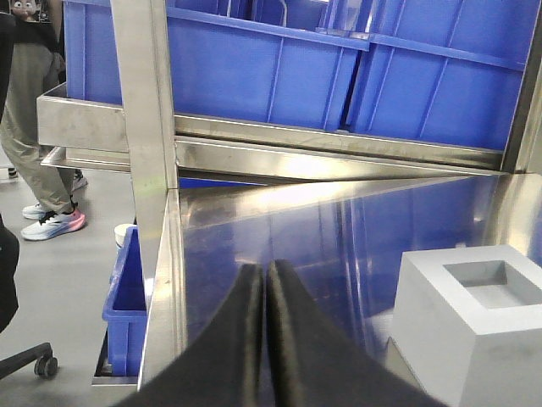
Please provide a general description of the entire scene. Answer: The photo shows a metal workbench with a shiny, reflective surface and a white, box-like object with a rectangular recess at the right. Blue bins stand on a metal ledge behind the work surface. At the left, part of a person wearing loose trousers and sneakers is visible on a grey floor.
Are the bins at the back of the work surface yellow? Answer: No, the bins at the back are blue.
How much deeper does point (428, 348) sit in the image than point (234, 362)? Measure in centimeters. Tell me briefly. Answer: By about 22 cm.
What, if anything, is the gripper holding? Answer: Nothing visible.
